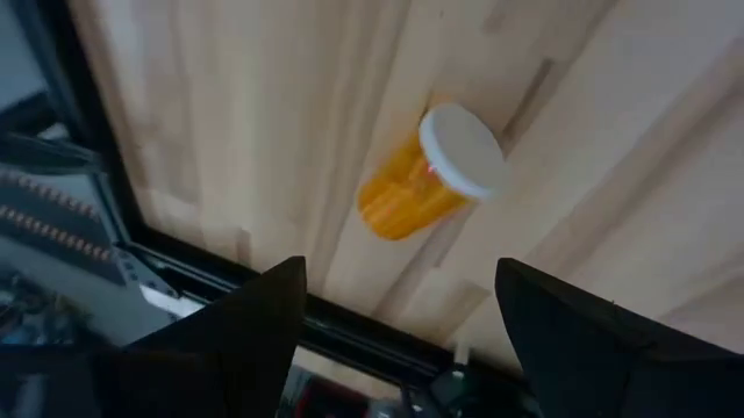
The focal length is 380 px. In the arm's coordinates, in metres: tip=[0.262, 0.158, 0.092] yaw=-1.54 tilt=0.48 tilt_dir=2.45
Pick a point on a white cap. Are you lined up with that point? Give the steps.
White cap: at (460, 149)
Spot straight below the gripper: (448, 165)
Error right in the picture: about 0.003 m
Error up in the picture: about 0.002 m
Picture right, in the arm's axes = (cos(yaw), sin(yaw)) = (cos(-1.54), sin(-1.54)) = (0.031, -1.000)
Picture up, in the arm's axes = (-sin(yaw), cos(yaw)) = (1.000, 0.031)
Move = error right * picture right + error up * picture up = 0.003 * (0.031, -1.000) + 0.002 * (1.000, 0.031) = (0.002, -0.003) m
Target = tip + move = (0.262, 0.158) + (0.002, -0.003) = (0.264, 0.155) m
Distance to move = sqrt(0.002^2 + (-0.003)^2) = 0.004 m
Lined up (within 0.02 m)? 0.004 < 0.02, so yes
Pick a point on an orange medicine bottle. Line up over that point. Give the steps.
Orange medicine bottle: at (443, 173)
Spot straight below the gripper: (448, 165)
Error right in the picture: about -0.002 m
Error up in the picture: about -0.003 m
Picture right, in the arm's axes = (cos(yaw), sin(yaw)) = (cos(-1.54), sin(-1.54)) = (0.031, -1.000)
Picture up, in the arm's axes = (-sin(yaw), cos(yaw)) = (1.000, 0.031)
Move = error right * picture right + error up * picture up = -0.002 * (0.031, -1.000) + (-0.003) * (1.000, 0.031) = (-0.003, 0.002) m
Target = tip + move = (0.262, 0.158) + (-0.003, 0.002) = (0.259, 0.160) m
Distance to move = sqrt((-0.003)^2 + 0.002^2) = 0.004 m
Lined up before the move (within 0.02 m)? 0.004 < 0.02, so yes
